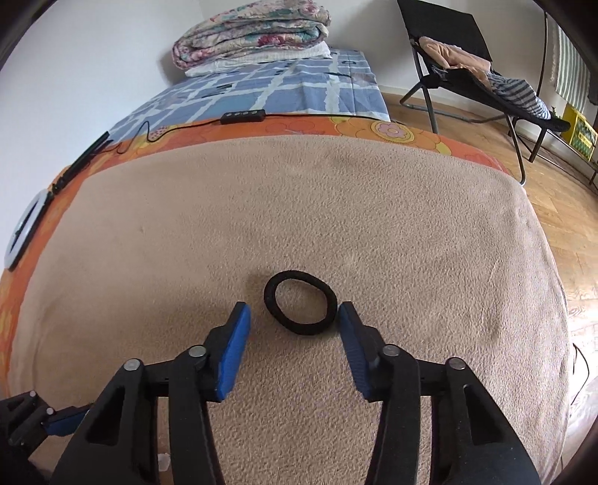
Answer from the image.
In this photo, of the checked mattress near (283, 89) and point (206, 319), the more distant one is the checked mattress near (283, 89).
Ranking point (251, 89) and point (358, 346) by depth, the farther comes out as point (251, 89).
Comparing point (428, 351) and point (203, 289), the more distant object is point (203, 289).
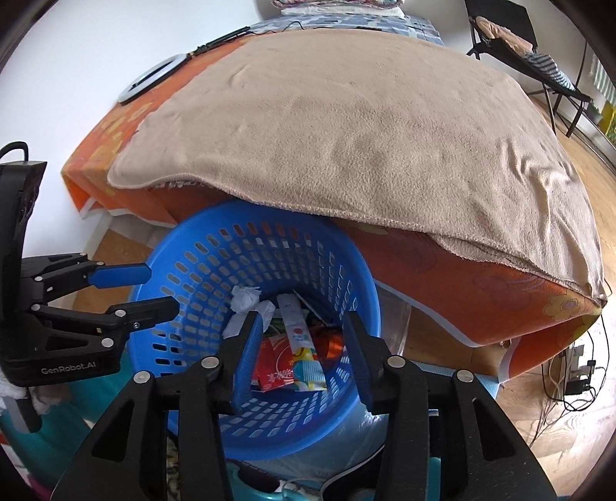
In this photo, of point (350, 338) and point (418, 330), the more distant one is point (418, 330).
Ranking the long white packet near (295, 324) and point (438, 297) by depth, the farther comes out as the long white packet near (295, 324).
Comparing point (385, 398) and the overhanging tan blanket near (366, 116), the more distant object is the overhanging tan blanket near (366, 116).
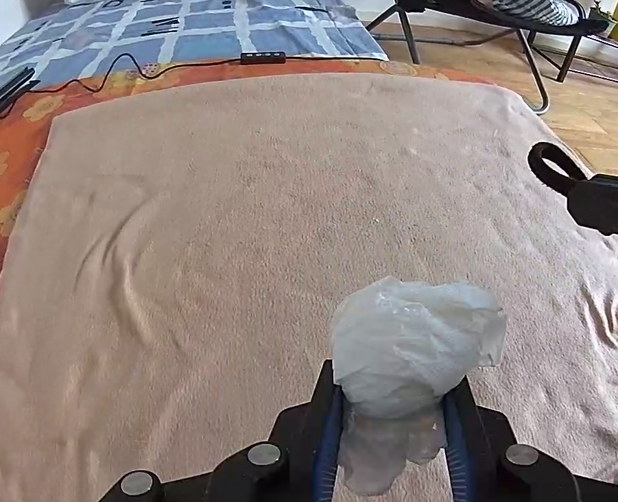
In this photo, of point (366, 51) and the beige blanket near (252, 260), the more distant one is point (366, 51).
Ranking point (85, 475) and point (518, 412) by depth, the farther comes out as point (518, 412).
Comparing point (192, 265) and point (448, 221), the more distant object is point (448, 221).
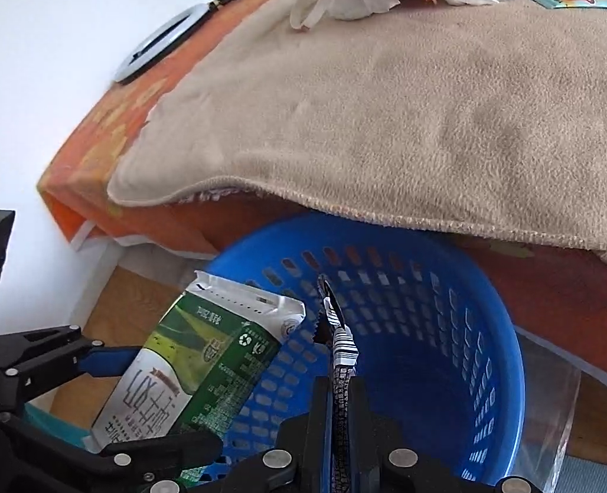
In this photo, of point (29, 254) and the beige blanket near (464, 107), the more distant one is point (29, 254).
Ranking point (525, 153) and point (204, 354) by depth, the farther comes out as point (204, 354).
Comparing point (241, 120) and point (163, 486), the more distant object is point (241, 120).
